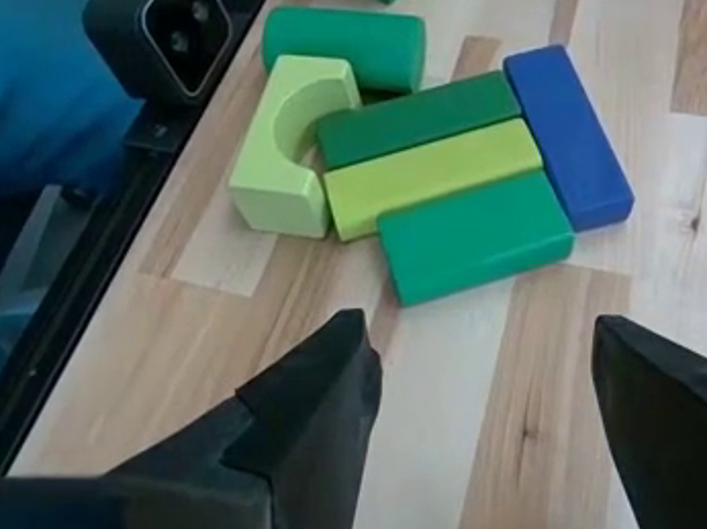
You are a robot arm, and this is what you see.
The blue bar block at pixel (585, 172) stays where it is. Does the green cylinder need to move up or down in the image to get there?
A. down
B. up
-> A
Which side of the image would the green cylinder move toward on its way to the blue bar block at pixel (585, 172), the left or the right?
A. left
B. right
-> B
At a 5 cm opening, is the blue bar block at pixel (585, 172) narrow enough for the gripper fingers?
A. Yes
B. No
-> A
